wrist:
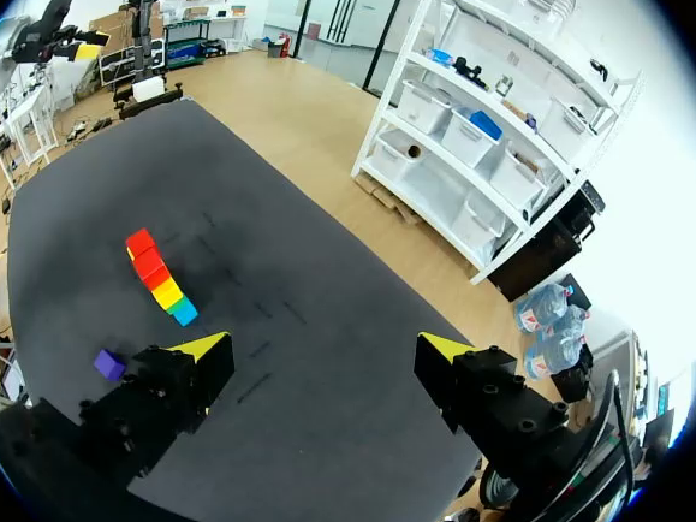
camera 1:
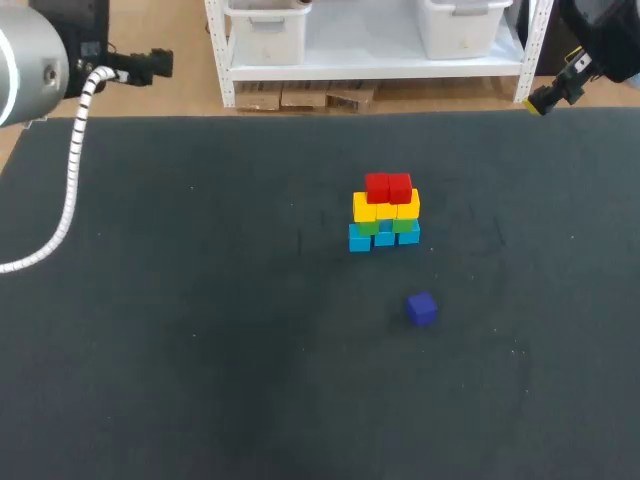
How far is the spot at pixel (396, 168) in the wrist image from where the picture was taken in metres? 1.49 meters
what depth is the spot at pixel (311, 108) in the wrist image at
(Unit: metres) 2.11 meters
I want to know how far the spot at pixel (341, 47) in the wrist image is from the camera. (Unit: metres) 2.52 meters
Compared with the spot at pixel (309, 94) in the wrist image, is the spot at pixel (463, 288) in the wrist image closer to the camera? Yes
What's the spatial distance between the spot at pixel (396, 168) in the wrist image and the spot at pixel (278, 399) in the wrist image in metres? 1.47 meters
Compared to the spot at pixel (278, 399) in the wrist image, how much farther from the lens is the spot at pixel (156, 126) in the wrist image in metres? 0.18 meters
